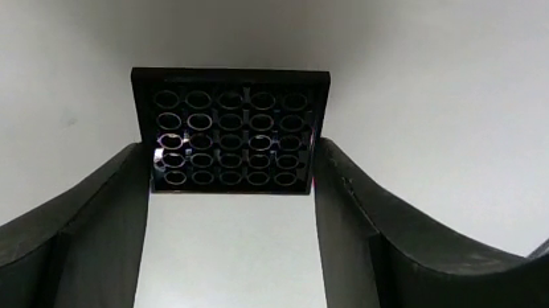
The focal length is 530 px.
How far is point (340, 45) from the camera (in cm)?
14.9
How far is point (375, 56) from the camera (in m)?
0.15
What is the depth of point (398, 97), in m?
0.16
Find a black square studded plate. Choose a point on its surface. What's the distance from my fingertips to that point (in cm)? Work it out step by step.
Where the fingertips would meet: at (233, 153), depth ≈ 14.9 cm
Black square studded plate: at (220, 128), depth ≈ 13.9 cm
Forward = object depth − fingertip depth = 13.9 − 14.9 = -1.0 cm
Right of the fingertips ≈ -0.3 cm
Down from the fingertips ≈ -0.8 cm
Distance = √(forward² + right² + down²) = √((-1.0)² + (-0.3)² + (-0.8)²) = 1.3 cm
